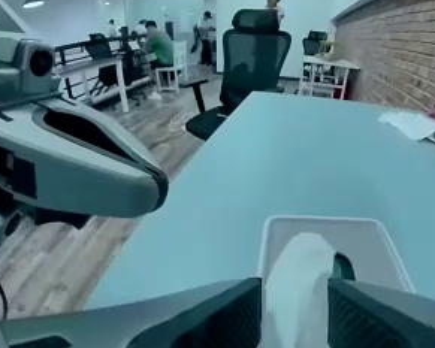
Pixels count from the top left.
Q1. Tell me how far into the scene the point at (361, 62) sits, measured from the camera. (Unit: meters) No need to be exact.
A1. 1.83 meters.

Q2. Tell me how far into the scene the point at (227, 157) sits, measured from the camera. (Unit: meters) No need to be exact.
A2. 0.43 meters.

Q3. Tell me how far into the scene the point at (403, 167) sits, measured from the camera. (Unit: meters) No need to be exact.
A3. 0.34 meters.

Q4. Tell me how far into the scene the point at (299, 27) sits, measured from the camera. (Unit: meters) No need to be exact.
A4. 3.70 meters.

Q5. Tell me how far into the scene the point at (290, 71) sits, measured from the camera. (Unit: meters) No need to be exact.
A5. 4.16 meters.

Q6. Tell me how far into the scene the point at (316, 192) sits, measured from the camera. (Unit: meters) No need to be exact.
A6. 0.31 meters.

